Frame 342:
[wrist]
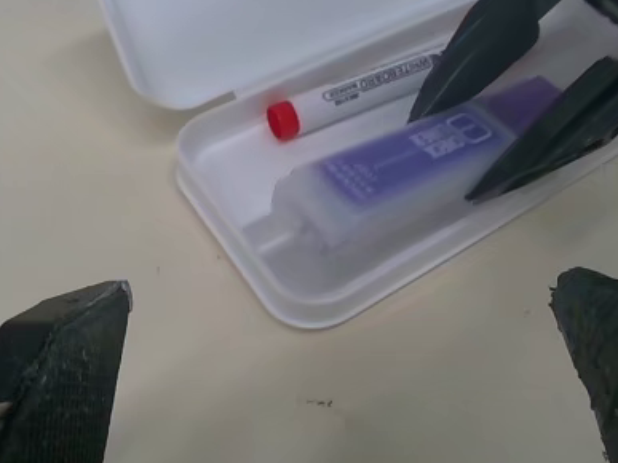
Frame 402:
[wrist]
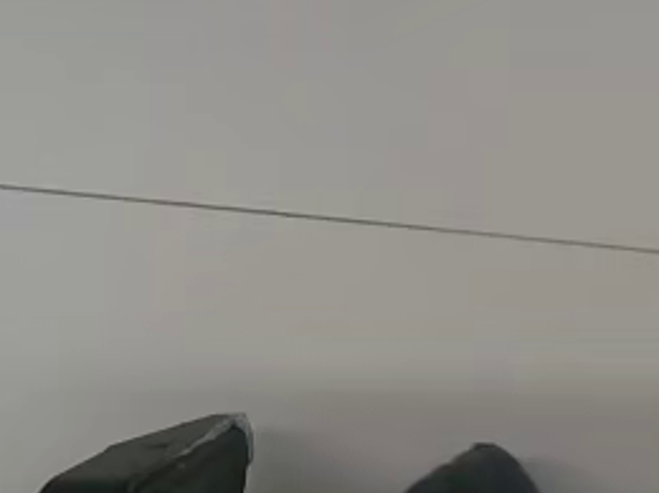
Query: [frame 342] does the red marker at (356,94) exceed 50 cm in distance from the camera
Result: nope
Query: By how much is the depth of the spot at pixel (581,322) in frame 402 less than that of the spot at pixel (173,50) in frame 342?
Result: 9.0 cm
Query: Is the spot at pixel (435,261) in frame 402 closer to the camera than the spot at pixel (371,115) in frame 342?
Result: yep
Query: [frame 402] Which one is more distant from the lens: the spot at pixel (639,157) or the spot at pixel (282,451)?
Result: the spot at pixel (639,157)
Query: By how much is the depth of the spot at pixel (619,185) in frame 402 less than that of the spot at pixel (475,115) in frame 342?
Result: 6.0 cm
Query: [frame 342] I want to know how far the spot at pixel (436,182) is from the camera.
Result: approx. 18.3 cm
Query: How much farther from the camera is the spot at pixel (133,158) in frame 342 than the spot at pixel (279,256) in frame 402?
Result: 9.6 cm
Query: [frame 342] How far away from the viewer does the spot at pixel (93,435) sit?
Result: approx. 8.5 cm
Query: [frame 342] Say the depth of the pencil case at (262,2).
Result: approx. 22.7 cm
